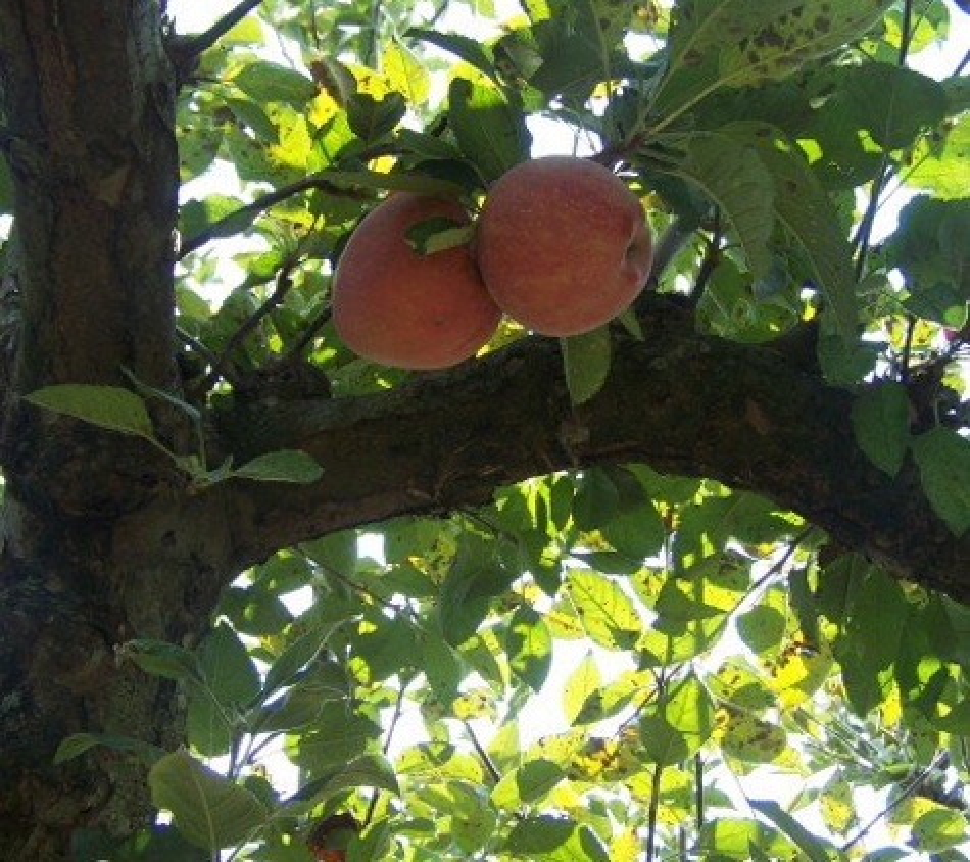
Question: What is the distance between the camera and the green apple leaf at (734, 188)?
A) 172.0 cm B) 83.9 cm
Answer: B

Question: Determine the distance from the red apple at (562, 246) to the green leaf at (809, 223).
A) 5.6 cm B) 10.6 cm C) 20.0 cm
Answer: B

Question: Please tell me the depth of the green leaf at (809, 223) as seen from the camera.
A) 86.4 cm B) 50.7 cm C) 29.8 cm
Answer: A

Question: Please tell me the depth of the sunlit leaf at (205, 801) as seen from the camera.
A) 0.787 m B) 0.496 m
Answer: A

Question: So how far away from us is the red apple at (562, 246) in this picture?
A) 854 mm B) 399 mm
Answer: A

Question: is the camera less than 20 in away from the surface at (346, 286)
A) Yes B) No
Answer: B

